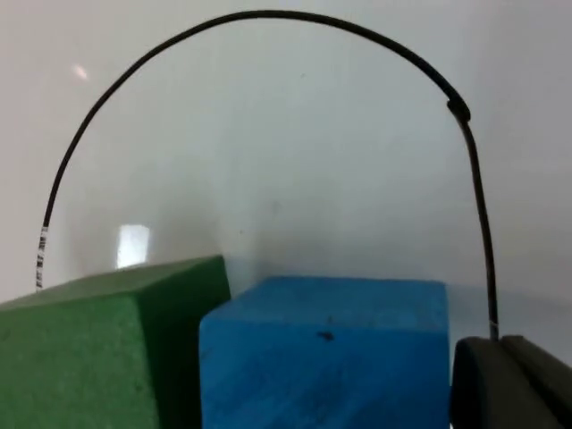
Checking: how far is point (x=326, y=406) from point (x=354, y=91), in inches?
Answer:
4
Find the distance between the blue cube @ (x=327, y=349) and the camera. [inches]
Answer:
4
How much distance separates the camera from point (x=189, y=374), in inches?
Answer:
5
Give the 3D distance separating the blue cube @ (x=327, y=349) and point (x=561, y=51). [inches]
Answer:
4
